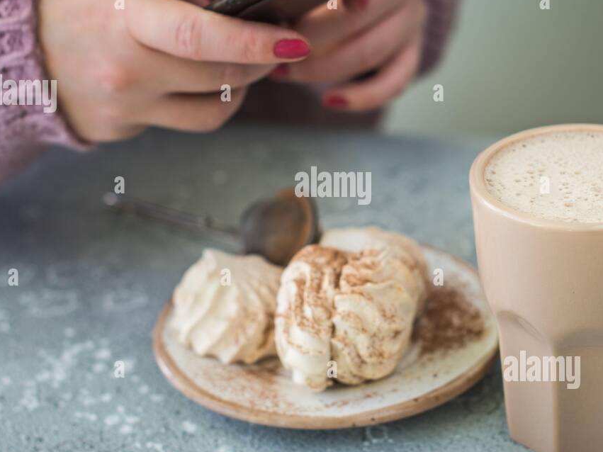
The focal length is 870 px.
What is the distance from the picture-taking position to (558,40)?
200 centimetres

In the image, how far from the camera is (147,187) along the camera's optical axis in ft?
3.05

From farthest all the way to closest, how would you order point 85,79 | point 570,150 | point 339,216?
point 339,216 → point 85,79 → point 570,150

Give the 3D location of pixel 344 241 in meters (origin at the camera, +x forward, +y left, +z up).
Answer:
(0.63, -0.03, -0.01)

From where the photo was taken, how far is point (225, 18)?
611 mm

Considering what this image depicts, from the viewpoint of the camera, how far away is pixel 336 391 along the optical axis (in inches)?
22.4

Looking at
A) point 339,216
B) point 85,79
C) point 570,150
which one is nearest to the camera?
point 570,150

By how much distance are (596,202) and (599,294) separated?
0.16ft

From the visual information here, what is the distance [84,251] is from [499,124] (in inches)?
57.9

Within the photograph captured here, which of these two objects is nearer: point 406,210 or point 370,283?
point 370,283

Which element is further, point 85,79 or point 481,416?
point 85,79

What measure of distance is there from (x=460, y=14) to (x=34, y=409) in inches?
63.4

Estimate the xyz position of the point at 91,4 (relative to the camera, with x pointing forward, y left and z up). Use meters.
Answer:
(0.66, 0.16, 0.17)

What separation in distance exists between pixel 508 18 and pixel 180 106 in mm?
1486

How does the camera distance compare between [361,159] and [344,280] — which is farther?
[361,159]

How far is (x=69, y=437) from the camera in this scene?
584 millimetres

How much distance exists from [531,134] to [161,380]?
31cm

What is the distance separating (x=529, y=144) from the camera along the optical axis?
1.73ft

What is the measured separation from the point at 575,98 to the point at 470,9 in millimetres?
324

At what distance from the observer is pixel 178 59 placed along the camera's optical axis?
0.66 meters

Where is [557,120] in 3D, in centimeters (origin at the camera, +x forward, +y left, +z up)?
(207, -62, 25)

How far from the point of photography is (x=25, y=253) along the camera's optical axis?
2.71ft

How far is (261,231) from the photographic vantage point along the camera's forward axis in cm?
70
